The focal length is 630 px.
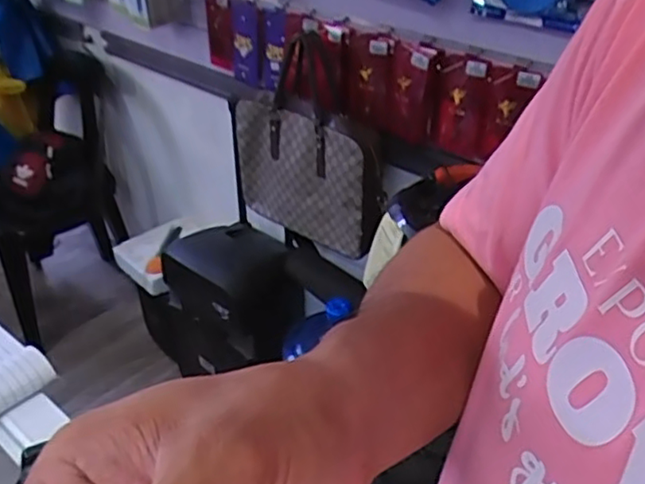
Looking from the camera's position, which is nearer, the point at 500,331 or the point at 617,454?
the point at 617,454

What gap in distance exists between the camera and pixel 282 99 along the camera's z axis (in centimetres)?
125.8

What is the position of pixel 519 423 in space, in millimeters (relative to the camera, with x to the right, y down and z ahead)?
(79, 73, 254)

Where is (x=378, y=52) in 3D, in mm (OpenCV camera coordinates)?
(100, -336, 1123)

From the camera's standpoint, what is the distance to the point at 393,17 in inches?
43.08

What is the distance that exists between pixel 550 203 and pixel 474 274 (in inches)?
3.54

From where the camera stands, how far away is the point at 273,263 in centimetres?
153.6

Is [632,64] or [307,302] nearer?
[632,64]

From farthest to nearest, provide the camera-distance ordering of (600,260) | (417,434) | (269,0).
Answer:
(269,0) > (417,434) > (600,260)

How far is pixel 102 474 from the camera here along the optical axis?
0.547 ft

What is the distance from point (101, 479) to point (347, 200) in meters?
1.06

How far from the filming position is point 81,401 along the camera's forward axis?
1762 mm

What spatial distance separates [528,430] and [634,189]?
0.328 ft

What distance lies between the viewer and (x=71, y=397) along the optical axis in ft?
5.77

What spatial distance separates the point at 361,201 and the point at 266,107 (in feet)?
0.91

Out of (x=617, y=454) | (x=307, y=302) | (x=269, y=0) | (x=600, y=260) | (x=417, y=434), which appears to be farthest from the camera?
(x=307, y=302)

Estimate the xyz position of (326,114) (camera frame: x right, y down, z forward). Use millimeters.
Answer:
(7, -240, 1191)

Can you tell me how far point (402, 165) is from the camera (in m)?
1.18

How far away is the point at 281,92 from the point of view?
4.140ft

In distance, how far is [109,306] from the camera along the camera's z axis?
208.8 cm

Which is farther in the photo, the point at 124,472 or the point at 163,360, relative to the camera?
the point at 163,360

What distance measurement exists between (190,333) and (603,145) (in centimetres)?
150.5

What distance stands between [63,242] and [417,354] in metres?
2.18
